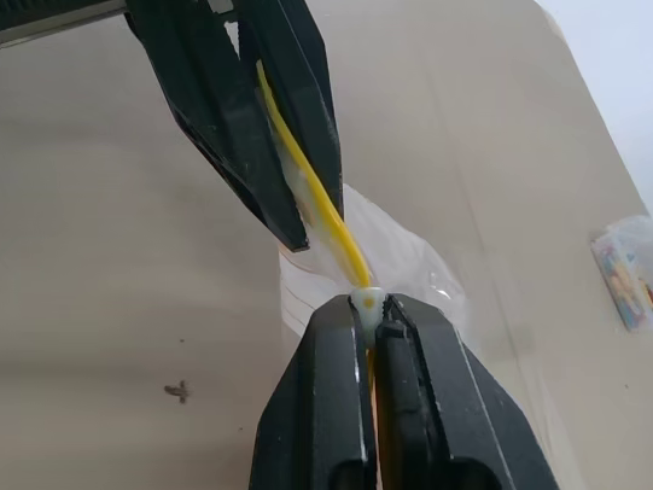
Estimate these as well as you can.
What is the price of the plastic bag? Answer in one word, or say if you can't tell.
Unknown; the photo can't show its price.
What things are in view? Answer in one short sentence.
Black gripper jaws, a plastic bag with a yellow strip, and a small clear package of colorful items are on a beige surface.
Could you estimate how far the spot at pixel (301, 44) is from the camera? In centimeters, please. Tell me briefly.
Roughly 11.4 centimetres from the viewpoint.
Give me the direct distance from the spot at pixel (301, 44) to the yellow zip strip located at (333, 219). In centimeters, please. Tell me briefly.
Around 4.4 centimetres.
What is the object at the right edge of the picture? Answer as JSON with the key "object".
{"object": "small clear package with colorful contents"}
